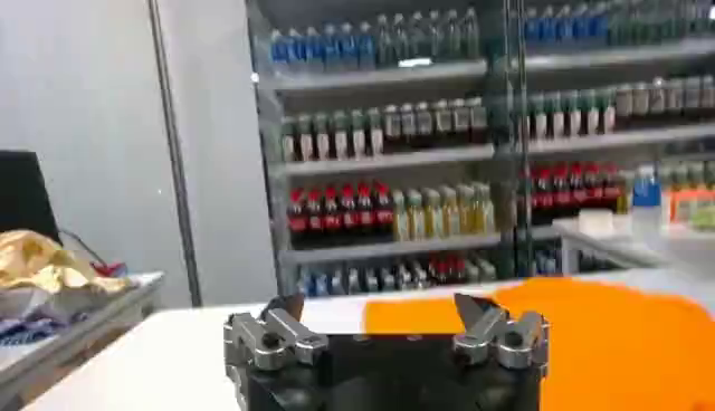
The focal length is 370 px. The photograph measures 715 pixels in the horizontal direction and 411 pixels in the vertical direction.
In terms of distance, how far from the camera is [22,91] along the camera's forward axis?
2.038 metres

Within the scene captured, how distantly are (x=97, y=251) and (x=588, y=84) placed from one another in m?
2.756

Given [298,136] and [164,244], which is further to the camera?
[164,244]

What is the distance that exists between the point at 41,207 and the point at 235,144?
1.047 m

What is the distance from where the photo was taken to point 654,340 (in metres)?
0.537

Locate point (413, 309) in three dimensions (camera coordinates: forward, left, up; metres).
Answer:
(0.691, -0.104, -0.187)

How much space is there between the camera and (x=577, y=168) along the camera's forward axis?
1.627m

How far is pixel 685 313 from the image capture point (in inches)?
23.57

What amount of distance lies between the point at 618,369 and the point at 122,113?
2419mm

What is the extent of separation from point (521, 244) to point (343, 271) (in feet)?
2.498

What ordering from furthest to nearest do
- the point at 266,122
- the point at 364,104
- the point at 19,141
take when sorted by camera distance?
1. the point at 19,141
2. the point at 364,104
3. the point at 266,122

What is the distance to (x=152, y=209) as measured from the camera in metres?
2.119

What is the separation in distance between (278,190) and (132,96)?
1.211 meters

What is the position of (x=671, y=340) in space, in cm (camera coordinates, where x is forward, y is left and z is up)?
(53.3, -45.6, -18.9)

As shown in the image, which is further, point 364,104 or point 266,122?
point 364,104

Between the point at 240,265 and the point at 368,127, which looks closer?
the point at 368,127

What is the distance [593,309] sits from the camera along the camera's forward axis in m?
0.646

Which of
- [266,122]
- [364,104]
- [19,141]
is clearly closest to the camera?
[266,122]

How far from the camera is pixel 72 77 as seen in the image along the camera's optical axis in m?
2.032

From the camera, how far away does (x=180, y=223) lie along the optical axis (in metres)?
2.119

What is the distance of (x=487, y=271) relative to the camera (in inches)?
61.54

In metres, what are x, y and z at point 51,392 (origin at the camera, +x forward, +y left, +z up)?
(0.547, 0.458, -0.272)

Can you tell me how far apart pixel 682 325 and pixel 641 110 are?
4.405 feet
